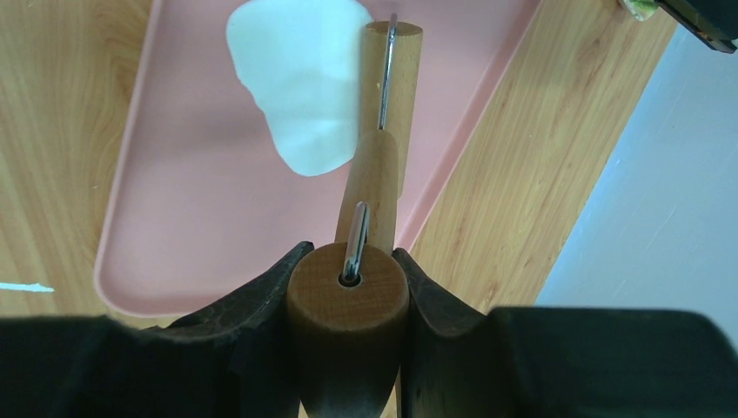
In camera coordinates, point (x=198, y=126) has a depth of 19 cm.
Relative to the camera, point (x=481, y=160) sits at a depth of 34 cm.
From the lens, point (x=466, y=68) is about 26 cm away.
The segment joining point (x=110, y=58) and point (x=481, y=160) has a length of 28 cm.
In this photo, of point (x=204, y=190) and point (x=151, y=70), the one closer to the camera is point (x=151, y=70).
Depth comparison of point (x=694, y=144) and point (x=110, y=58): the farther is point (x=694, y=144).
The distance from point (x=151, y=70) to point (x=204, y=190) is 7 cm.
